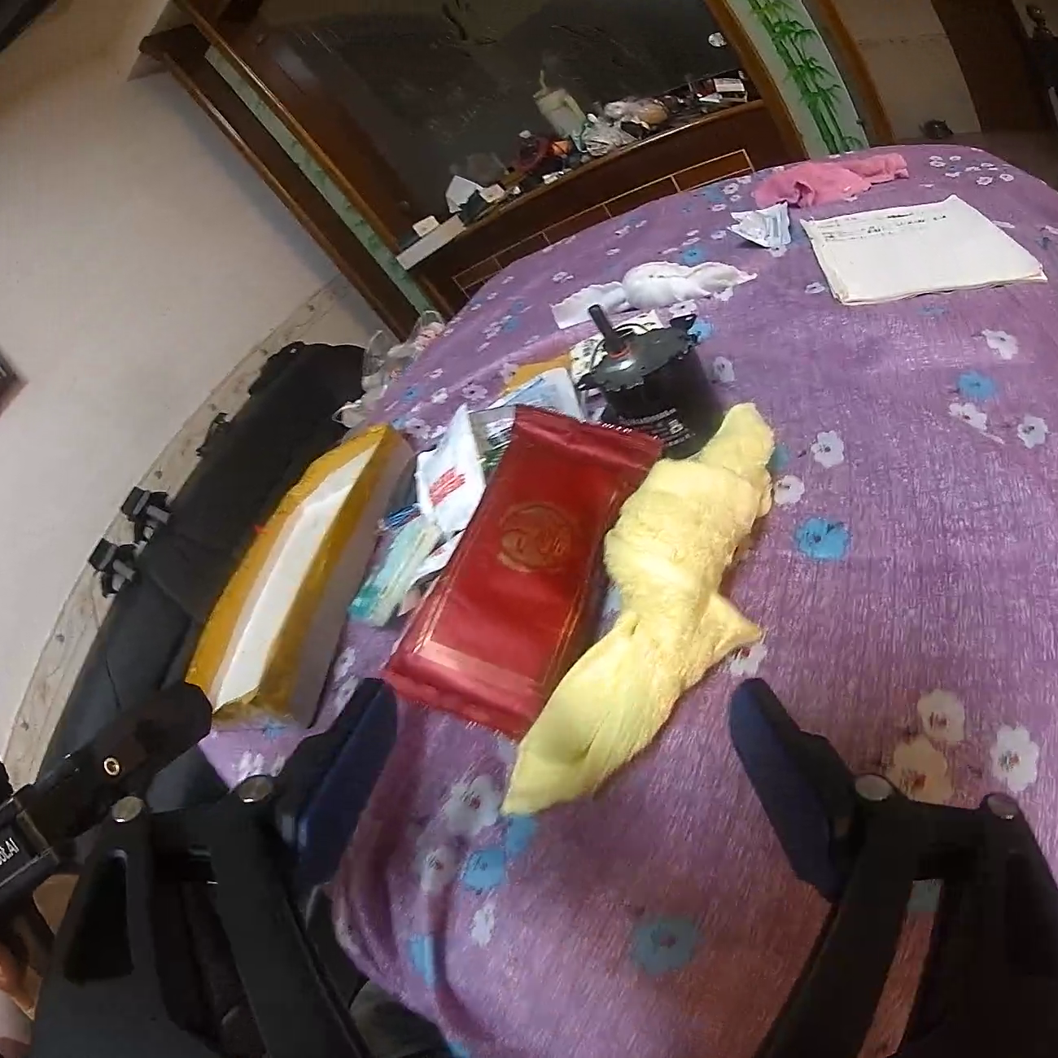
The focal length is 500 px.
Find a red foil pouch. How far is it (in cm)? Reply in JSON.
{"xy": [526, 570], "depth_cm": 22.1}
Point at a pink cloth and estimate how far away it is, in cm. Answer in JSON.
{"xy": [826, 178], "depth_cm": 39.1}
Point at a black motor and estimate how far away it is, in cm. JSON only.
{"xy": [646, 391], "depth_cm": 23.8}
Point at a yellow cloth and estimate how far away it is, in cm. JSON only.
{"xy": [665, 586], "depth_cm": 17.1}
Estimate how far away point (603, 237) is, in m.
0.649
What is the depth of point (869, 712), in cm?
13.4
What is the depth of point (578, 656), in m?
0.215
